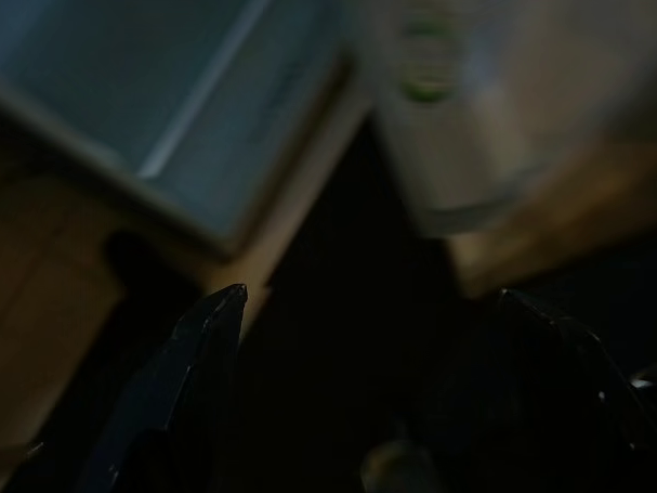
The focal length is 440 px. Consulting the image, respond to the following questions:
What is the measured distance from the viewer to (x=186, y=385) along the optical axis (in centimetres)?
6.8

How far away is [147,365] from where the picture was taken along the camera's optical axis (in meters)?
0.070

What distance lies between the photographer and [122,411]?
0.207 ft

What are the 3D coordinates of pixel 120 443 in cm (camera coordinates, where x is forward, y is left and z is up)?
(5.9, 2.8, -2.6)

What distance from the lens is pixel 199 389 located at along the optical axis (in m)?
0.074

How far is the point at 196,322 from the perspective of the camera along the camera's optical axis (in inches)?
3.16

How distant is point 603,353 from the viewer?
7.7 centimetres

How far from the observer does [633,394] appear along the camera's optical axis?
69mm

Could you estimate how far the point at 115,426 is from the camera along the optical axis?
61mm

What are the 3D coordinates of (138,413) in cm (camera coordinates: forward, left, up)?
(6.3, 2.7, -2.4)

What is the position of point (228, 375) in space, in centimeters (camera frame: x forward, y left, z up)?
(9.4, 2.1, -2.7)

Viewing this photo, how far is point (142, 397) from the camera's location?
0.213ft
